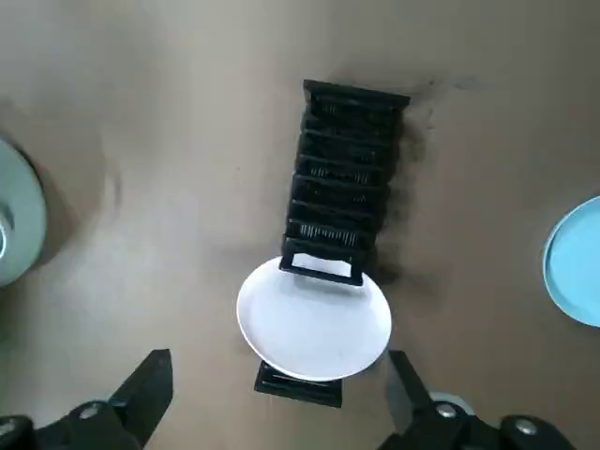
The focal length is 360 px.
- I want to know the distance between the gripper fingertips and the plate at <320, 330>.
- ~11.6 inches
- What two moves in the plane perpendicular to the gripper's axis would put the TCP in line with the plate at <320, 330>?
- 1.2 inches to the right / 4.1 inches down
